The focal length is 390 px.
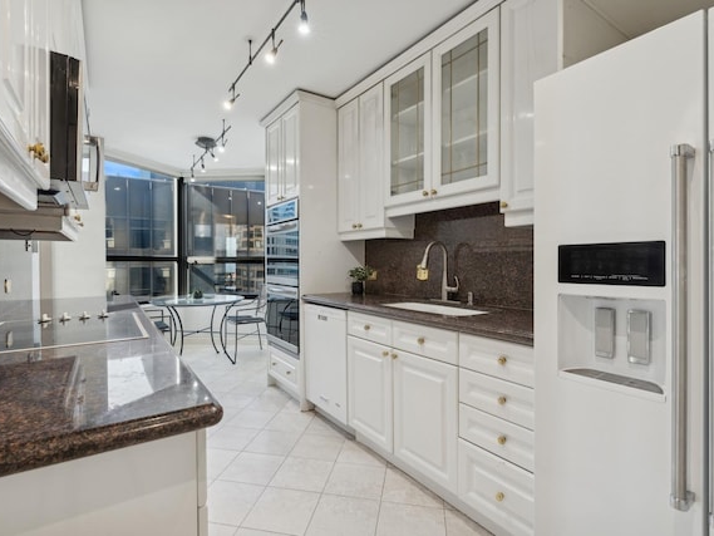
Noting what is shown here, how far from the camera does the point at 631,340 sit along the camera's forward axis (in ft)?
3.74

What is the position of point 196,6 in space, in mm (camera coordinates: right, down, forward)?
(-858, -1391, 2038)

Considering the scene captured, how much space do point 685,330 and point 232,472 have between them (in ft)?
7.08

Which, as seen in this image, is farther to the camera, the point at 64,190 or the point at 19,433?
the point at 64,190

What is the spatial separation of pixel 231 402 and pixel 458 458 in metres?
2.10

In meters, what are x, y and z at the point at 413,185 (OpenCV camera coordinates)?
(0.36, -0.53, 2.50)

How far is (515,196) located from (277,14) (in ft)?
5.28

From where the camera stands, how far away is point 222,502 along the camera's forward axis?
6.20 ft

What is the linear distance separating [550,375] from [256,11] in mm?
2255

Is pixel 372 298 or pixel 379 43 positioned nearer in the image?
pixel 379 43

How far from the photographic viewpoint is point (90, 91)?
298 cm

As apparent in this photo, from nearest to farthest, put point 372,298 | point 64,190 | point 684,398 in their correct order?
point 684,398, point 64,190, point 372,298

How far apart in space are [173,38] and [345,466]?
2.75m

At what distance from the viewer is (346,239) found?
3157 millimetres

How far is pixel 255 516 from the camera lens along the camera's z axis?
1.79 metres

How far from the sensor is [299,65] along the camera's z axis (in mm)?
2666

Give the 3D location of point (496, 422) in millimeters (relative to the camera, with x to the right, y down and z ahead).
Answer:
(563, 626, 1590)

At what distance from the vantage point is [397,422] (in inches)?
83.4

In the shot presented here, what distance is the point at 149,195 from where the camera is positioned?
5152mm

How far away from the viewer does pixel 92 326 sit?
1.62 m

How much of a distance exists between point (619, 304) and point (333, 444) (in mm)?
1911

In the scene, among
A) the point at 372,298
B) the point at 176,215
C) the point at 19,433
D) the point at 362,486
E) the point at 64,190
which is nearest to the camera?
the point at 19,433

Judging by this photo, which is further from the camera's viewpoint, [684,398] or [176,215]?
[176,215]
